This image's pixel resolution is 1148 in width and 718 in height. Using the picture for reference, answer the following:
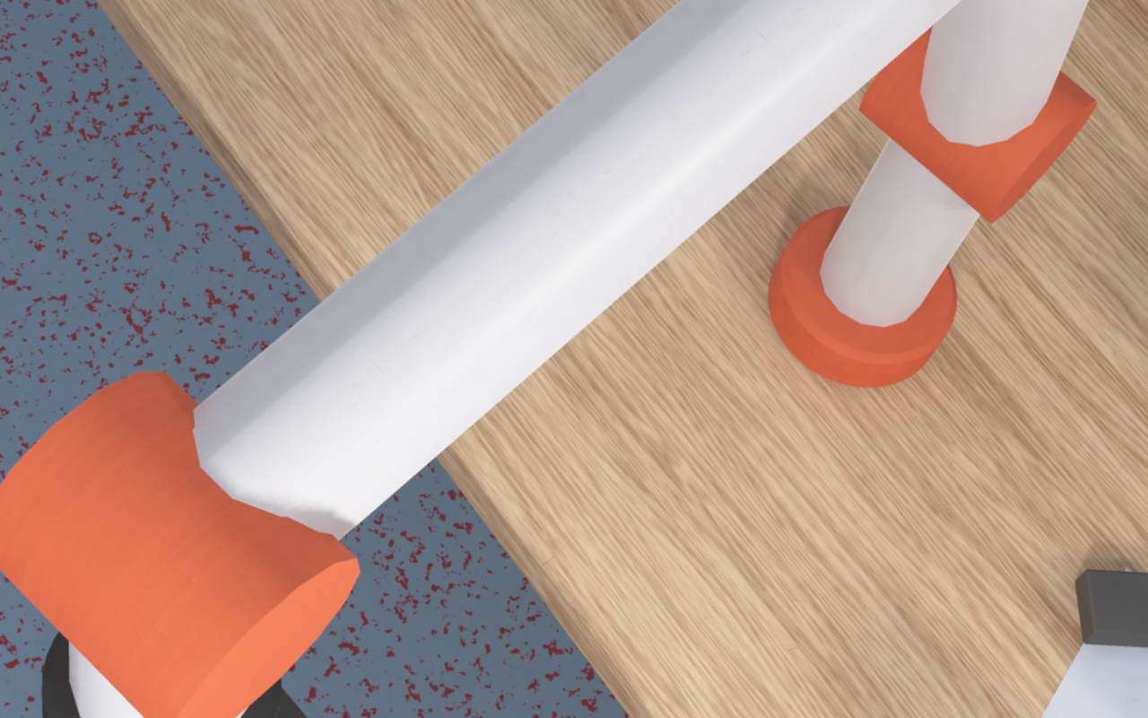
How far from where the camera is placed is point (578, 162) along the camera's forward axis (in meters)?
0.623

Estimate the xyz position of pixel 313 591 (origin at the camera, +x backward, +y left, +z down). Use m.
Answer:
(-0.600, 0.073, 0.065)

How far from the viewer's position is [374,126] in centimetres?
116.8

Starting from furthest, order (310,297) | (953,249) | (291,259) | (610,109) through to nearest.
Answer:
1. (310,297)
2. (291,259)
3. (953,249)
4. (610,109)

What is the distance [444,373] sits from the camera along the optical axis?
61.1 centimetres

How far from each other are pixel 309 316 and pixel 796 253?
552 millimetres

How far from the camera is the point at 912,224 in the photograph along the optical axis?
1042 millimetres

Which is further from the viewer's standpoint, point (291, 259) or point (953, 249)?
point (291, 259)

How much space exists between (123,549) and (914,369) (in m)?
0.639

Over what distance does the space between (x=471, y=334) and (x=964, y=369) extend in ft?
1.981

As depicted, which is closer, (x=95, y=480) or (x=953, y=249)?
(x=95, y=480)

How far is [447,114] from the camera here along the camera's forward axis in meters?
1.181

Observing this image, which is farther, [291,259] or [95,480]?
[291,259]

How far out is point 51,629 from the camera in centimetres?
166.4

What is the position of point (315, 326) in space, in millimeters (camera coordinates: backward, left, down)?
(-616, 75, -9)

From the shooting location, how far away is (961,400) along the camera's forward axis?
1.155 m

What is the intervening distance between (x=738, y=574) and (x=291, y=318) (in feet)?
2.725

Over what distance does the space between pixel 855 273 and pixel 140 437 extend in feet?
1.873

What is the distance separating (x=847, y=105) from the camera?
48.64 inches

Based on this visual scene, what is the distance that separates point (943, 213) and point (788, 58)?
41.0cm

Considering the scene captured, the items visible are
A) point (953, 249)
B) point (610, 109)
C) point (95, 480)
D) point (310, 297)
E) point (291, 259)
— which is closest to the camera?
point (95, 480)

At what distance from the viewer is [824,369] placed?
3.724 ft

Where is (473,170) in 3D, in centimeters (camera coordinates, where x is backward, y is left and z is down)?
(-116.7, 5.5, -10.3)
